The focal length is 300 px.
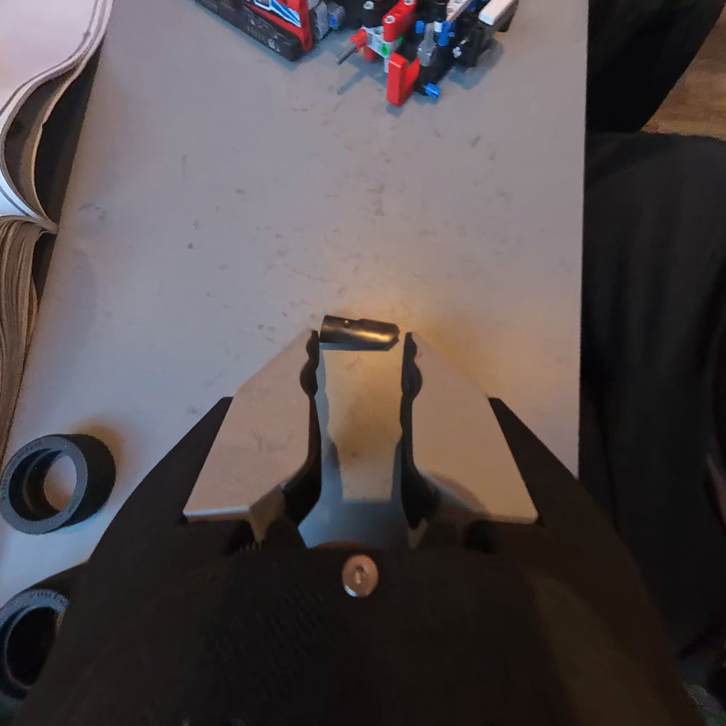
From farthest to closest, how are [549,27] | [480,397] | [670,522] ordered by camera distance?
1. [670,522]
2. [549,27]
3. [480,397]

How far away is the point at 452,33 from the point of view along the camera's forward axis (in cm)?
17.2

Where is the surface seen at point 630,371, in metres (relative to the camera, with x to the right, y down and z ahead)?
(0.211, 0.006, 0.240)

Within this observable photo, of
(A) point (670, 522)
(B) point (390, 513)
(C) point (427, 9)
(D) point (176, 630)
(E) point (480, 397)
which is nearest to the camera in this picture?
(D) point (176, 630)

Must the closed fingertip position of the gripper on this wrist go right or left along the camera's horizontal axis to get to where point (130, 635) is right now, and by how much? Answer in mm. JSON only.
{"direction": "left", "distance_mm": 33}

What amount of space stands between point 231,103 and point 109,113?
8.0 centimetres

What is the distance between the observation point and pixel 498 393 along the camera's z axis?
147 mm

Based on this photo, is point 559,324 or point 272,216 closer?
point 559,324

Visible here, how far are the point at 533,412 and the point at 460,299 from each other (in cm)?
6.5

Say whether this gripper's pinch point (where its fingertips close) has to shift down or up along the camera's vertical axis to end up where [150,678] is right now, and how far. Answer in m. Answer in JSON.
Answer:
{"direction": "down", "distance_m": 0.056}

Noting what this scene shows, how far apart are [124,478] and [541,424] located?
0.662 feet

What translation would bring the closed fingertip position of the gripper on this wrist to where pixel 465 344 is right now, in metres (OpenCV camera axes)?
(0.052, 0.006, 0.001)

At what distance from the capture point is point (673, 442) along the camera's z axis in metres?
0.216

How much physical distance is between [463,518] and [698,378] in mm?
277

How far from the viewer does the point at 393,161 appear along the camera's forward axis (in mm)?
176

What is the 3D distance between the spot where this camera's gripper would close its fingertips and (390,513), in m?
0.086

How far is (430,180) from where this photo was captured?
0.172 meters

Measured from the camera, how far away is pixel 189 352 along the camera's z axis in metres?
0.160

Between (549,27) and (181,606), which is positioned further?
(549,27)

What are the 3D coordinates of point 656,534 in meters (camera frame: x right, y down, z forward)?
(0.208, 0.122, 0.216)

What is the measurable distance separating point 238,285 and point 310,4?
0.171 metres

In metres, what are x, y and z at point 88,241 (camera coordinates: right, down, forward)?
(-0.159, -0.071, 0.177)

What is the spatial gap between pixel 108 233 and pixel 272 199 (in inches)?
3.83

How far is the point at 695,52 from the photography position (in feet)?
1.821

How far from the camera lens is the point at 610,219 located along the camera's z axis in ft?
0.887

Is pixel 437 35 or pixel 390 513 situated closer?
pixel 390 513

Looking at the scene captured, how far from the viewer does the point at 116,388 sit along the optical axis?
0.518 feet
